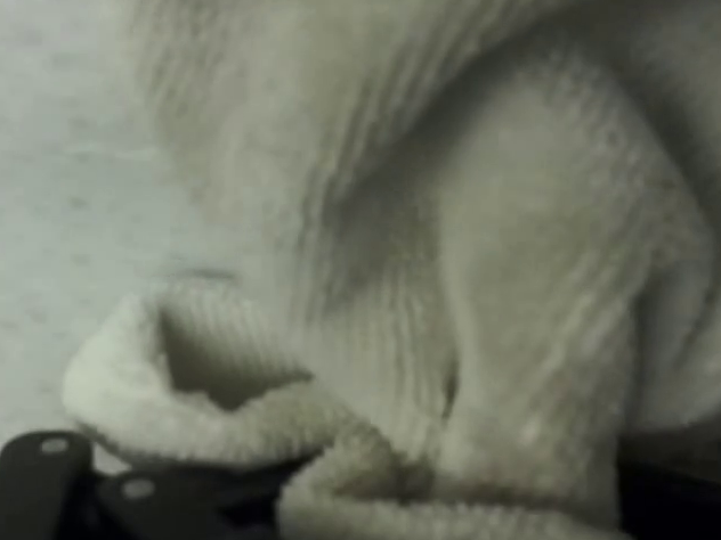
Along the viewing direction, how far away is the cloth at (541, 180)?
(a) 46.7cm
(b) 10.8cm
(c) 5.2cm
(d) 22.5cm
b
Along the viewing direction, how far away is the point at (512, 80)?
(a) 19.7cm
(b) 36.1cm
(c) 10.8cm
c
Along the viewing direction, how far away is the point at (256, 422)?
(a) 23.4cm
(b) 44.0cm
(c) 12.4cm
c
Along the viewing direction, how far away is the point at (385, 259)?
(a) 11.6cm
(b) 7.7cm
a
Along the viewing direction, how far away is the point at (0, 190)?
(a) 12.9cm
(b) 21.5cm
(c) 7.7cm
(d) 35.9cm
a
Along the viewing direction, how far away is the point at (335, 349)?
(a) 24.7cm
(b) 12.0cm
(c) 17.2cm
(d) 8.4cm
b
